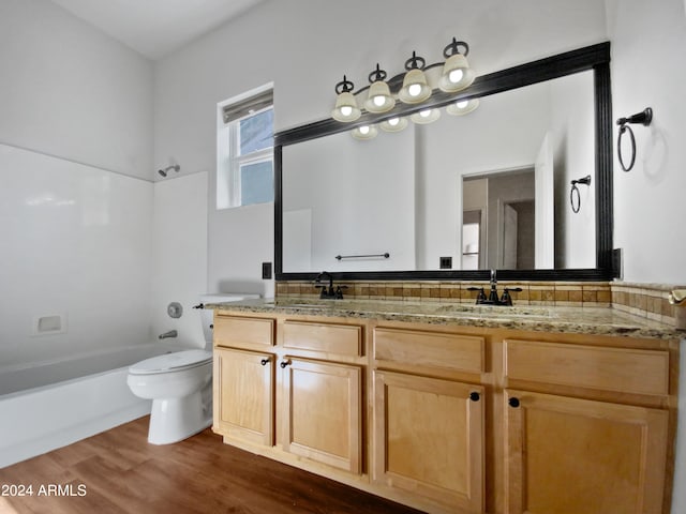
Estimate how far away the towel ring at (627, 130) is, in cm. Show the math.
Endpoints: (648, 106), (623, 171)
True size ≈ 23.3 cm
Size in pixels = √((648 - 623)² + (171 - 106)²) = 70 px
Focal length ≈ 320 px
Distance from the camera = focal length × true size / size in pixels = 320 × 23.3 / 70 = 106.5 cm
